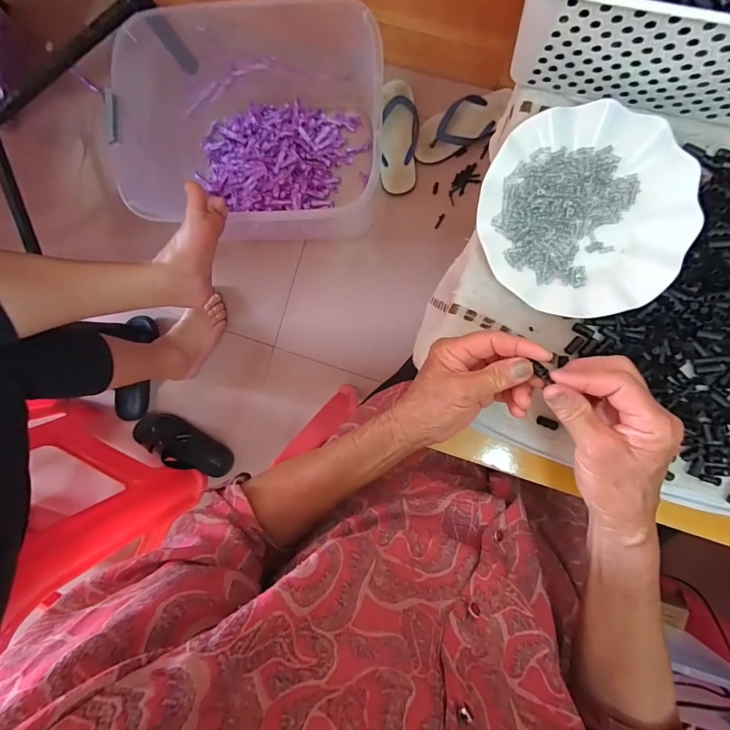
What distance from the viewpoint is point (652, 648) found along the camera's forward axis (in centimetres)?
29.9

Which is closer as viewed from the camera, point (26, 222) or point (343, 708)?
point (343, 708)

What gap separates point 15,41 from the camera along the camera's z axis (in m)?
0.855

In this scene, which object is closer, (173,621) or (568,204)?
(173,621)

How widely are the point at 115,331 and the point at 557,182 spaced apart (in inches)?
34.39

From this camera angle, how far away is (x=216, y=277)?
85.8cm

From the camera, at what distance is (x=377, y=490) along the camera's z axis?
39.6cm

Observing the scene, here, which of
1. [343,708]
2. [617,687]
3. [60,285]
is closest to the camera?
[343,708]

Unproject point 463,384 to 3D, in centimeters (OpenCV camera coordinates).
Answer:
(8.0, 1.6, 30.5)

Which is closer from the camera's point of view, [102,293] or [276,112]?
[102,293]

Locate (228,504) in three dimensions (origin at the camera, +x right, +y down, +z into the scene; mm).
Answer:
(-125, 128, 347)

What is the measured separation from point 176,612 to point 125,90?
1.000m

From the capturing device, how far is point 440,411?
0.310m

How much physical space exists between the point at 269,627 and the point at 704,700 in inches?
28.46

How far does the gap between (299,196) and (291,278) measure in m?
0.181

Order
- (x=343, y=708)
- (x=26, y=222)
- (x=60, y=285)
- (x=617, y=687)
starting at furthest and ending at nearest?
1. (x=26, y=222)
2. (x=60, y=285)
3. (x=617, y=687)
4. (x=343, y=708)

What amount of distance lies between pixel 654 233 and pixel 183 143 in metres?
0.999

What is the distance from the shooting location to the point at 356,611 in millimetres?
257

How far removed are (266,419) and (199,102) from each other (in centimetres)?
73.3

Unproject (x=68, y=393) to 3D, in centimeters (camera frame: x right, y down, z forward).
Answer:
(-48.2, 4.6, 61.5)

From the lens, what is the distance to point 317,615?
23.8 cm

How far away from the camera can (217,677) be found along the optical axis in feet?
0.572

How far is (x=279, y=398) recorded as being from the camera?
91.9 centimetres
